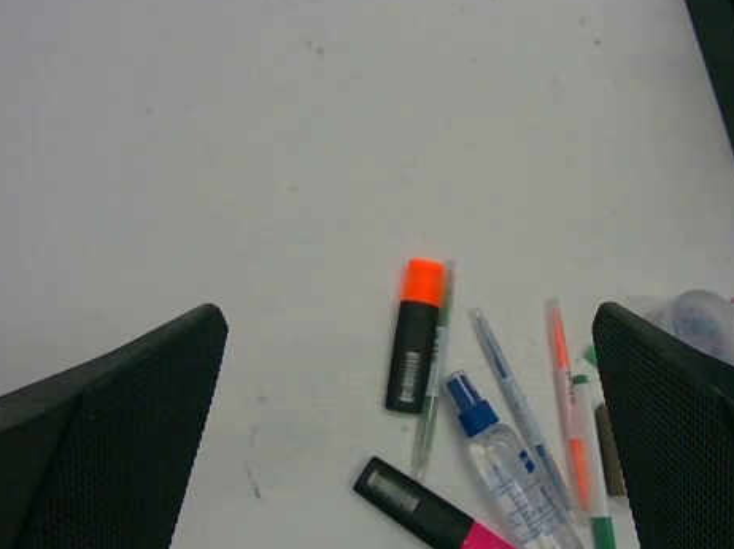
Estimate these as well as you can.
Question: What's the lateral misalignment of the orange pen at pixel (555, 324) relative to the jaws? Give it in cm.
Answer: Right 9.5 centimeters

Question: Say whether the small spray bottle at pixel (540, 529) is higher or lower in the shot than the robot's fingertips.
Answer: Lower

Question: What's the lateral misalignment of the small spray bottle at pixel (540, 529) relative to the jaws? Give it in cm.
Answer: Right 7.0 centimeters

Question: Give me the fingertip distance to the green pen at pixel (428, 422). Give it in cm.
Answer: 26.2 centimeters

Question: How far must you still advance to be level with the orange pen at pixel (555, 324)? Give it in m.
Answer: 0.174 meters

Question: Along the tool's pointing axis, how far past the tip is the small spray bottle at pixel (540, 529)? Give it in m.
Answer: 0.037 meters

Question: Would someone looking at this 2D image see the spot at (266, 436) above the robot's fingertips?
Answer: No

